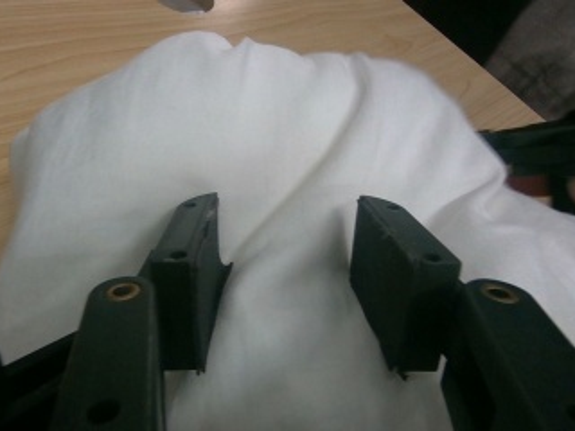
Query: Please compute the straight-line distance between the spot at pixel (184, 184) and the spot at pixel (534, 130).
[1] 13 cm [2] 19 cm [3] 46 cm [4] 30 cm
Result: [2]
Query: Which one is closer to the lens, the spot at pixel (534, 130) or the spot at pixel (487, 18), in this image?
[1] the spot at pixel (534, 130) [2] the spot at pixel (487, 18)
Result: [1]
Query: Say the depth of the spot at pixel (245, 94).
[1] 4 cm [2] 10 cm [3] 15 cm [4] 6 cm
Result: [3]
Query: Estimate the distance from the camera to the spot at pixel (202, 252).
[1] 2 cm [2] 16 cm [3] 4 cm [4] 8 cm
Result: [4]
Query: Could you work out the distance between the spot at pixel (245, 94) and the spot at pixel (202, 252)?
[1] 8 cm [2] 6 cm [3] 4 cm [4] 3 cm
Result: [1]
